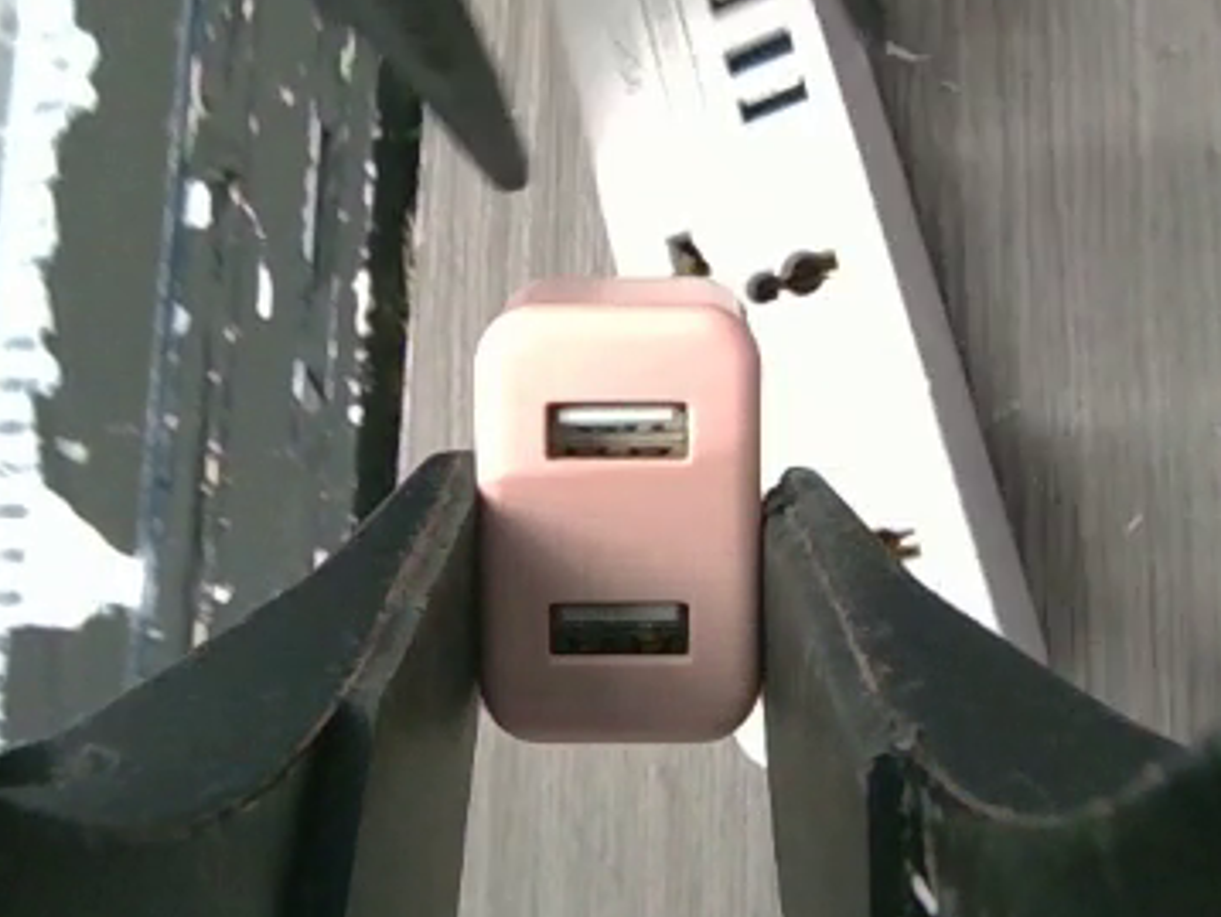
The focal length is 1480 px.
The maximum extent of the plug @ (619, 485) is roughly 4 cm.
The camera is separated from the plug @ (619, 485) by 13 cm.
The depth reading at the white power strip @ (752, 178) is 27 cm.
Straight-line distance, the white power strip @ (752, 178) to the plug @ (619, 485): 15 cm.
